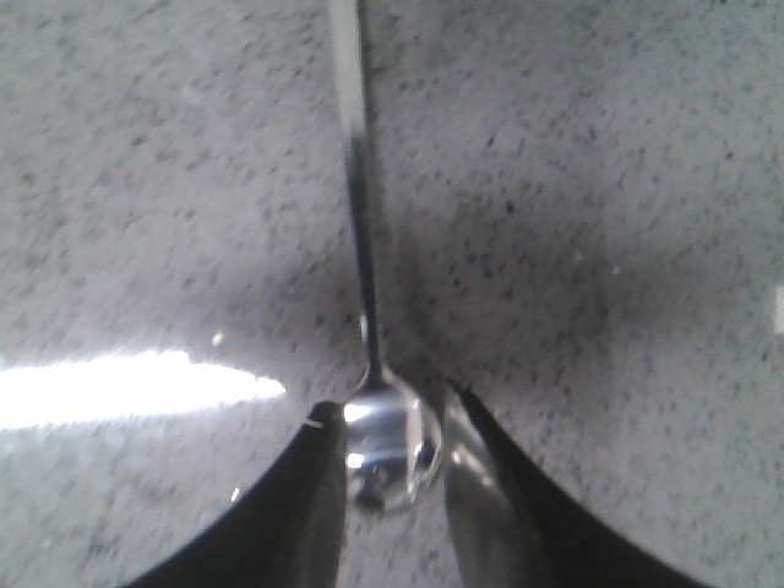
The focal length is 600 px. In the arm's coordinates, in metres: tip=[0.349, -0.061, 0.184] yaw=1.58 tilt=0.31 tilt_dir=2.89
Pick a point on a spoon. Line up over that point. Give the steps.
Spoon: pixel (393, 428)
Where the gripper would land: (383, 370)
Offset right in the image ≈ 0.003 m
Offset up in the image ≈ -0.017 m
Image right, in the arm's axes = (cos(yaw), sin(yaw)) = (cos(1.58), sin(1.58)) = (-0.009, 1.000)
Image up, in the arm's axes = (-sin(yaw), cos(yaw)) = (-1.000, -0.009)
Move = offset right × image right + offset up × image up = 0.003 × (-0.009, 1.000) + (-0.017) × (-1.000, -0.009) = (0.017, 0.003) m
New position = tip + move = (0.349, -0.061) + (0.017, 0.003) = (0.366, -0.058) m
Length of the move = √(0.017² + 0.003²) = 0.017 m
Lined up before moving (within 0.02 m)? 0.017 < 0.02, so yes
